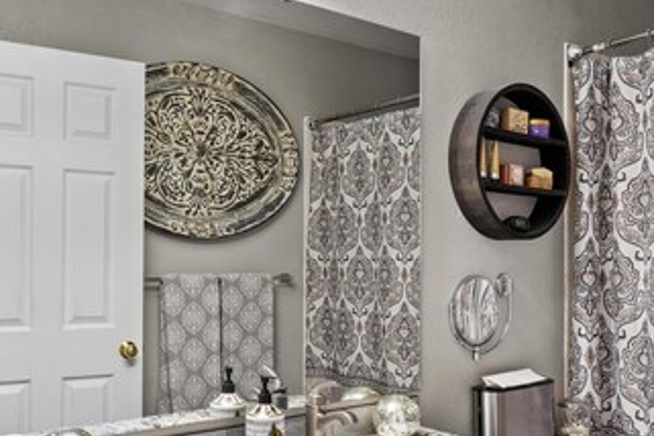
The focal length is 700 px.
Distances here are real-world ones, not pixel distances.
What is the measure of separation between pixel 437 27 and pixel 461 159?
15.0 inches

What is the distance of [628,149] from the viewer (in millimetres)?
2285

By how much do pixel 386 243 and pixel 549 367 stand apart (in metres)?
0.85

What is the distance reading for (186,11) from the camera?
62.0 inches

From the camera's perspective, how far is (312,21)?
1.77m

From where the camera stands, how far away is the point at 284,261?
65.0 inches

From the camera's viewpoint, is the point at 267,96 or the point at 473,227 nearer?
the point at 267,96

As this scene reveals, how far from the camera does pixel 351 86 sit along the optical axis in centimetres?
182

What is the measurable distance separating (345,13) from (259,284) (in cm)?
74

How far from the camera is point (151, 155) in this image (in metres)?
1.49

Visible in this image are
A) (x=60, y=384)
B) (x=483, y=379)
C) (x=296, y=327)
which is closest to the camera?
(x=60, y=384)

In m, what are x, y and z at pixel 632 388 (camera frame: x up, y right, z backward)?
(-0.54, 0.97, -2.18)

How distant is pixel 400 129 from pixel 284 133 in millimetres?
383

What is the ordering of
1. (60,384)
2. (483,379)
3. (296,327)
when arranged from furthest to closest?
(483,379), (296,327), (60,384)

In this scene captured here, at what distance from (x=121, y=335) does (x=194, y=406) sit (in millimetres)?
230

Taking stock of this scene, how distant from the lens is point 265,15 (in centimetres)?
169

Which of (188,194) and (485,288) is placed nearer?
(188,194)

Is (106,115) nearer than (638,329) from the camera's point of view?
Yes

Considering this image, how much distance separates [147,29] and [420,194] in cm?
84

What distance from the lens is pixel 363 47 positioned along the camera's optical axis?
1.87 m

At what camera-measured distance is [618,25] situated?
104 inches

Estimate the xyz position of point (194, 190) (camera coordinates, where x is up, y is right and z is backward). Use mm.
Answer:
(57, -287, -1538)

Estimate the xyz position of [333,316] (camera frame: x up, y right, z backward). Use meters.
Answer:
(-0.25, 0.02, -1.74)
